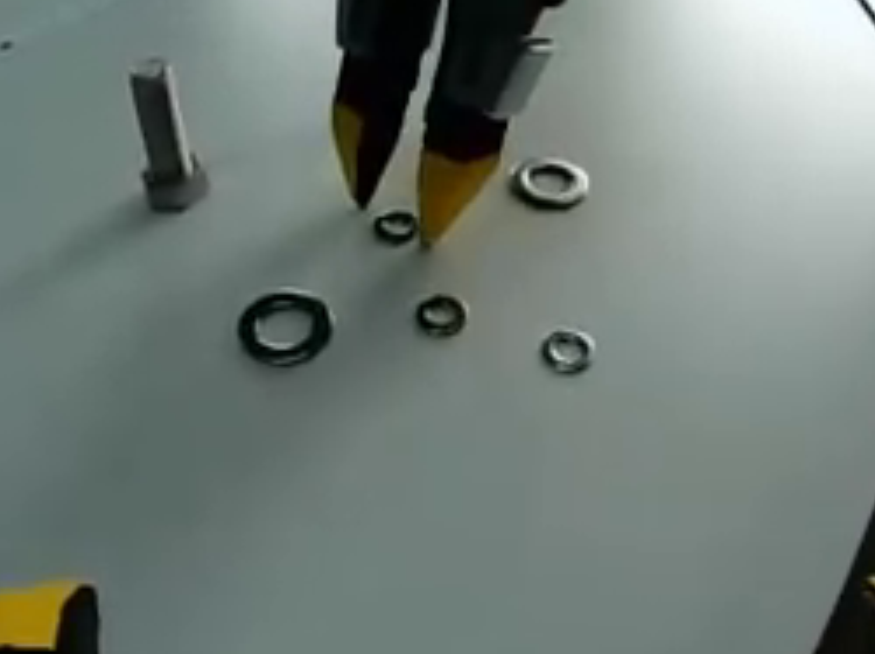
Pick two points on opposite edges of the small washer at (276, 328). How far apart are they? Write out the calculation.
Actual size ~ 3.4 cm
Edge pixels: (239, 328), (330, 328)
Size in the image = 330 - 239 = 91 px
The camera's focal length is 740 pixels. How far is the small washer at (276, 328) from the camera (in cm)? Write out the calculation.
Distance = focal length * actual size / size in the image = 740 * 3.4 / 91 = 27.6 cm
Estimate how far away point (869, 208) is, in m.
0.341
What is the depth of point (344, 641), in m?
0.183
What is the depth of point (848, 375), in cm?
25.8
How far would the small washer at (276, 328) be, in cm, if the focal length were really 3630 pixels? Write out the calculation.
Distance = focal length * actual size / size in the image = 3630 * 3.4 / 91 = 135.6 cm
